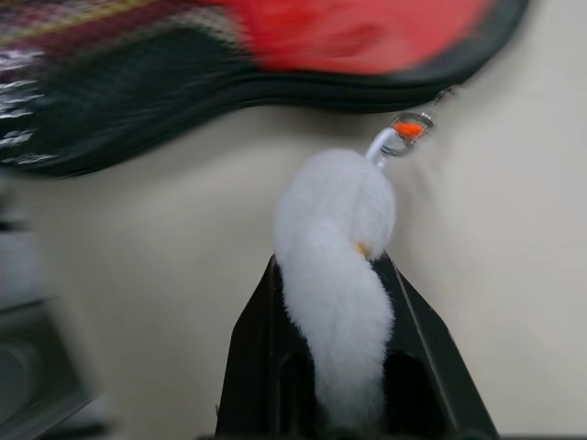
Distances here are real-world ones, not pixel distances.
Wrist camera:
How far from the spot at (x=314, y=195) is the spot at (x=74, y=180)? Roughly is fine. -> 5in
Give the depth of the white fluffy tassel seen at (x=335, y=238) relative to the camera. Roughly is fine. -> 3in
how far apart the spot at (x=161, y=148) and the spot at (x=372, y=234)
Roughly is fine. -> 5in
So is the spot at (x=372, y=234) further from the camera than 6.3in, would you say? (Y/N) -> N
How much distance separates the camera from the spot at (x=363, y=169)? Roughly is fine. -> 3in
